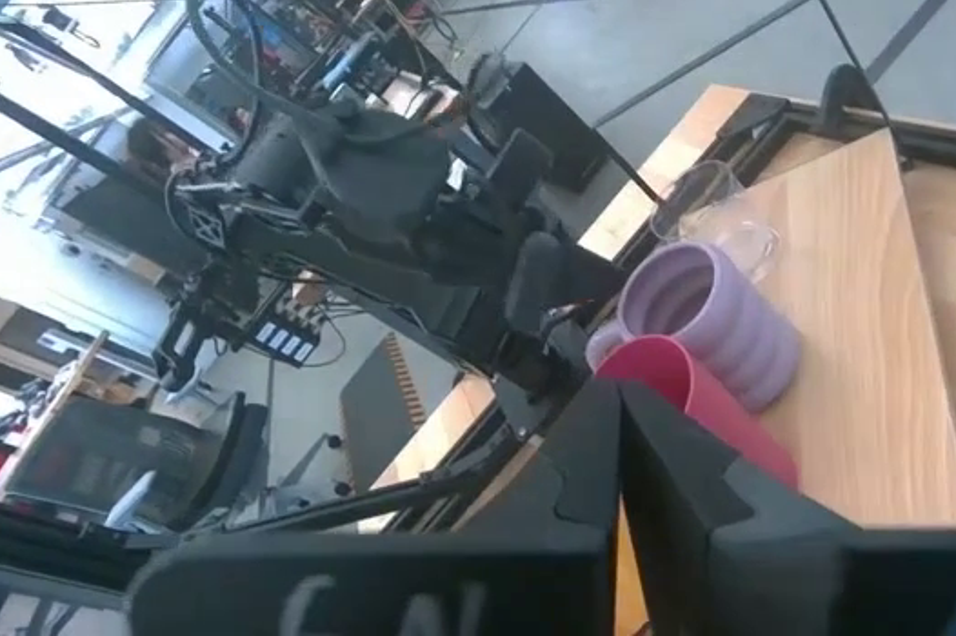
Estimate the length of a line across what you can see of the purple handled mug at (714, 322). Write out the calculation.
Physical span ≈ 12.4 cm
Edges: (620, 298), (798, 345)
Span in the image = √((798 - 620)² + (345 - 298)²) = 184 px
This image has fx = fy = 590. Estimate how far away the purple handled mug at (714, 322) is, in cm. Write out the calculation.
Depth = focal length × physical span / span in the image = 590 × 12.4 / 184 = 39.8 cm
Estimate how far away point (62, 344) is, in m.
3.871
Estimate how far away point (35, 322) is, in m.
3.810
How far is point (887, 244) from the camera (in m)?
0.410
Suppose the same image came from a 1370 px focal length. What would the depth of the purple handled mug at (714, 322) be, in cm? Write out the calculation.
Depth = focal length × physical span / span in the image = 1370 × 12.4 / 184 = 92.3 cm
